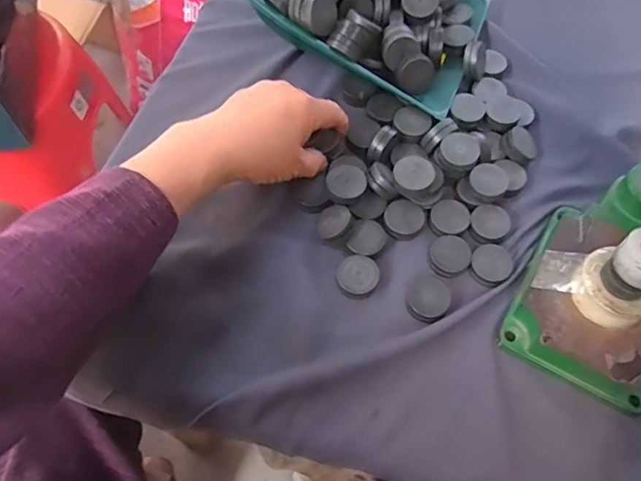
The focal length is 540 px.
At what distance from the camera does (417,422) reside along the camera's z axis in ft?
1.207

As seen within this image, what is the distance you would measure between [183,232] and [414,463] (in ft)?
0.814

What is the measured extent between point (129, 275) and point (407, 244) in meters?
0.214

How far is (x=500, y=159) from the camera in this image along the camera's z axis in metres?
0.474

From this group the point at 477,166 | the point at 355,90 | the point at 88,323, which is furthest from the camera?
the point at 355,90

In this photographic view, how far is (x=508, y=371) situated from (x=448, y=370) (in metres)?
0.046

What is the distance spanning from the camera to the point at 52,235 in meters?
0.312

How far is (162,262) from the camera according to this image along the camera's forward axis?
420 mm

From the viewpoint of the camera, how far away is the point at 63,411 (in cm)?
43.7

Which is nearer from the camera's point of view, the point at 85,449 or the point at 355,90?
the point at 85,449

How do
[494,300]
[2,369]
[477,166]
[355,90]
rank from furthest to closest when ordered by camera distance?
1. [355,90]
2. [477,166]
3. [494,300]
4. [2,369]

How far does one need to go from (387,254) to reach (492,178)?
0.111 metres

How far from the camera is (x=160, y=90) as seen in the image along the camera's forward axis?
0.530m

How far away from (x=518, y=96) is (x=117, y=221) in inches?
15.50

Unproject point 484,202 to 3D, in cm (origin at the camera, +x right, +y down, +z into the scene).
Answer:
(13.8, -3.1, 44.7)

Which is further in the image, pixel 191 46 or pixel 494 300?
pixel 191 46

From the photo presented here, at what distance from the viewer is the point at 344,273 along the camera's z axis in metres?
0.416

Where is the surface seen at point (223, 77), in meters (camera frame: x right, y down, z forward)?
(-0.092, -0.155, 0.536)

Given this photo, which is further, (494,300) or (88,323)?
(494,300)

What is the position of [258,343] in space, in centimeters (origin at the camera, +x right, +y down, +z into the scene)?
(-4.5, 7.5, 39.3)

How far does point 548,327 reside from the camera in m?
0.373

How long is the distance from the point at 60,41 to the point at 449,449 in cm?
82.2

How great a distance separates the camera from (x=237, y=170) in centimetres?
38.0
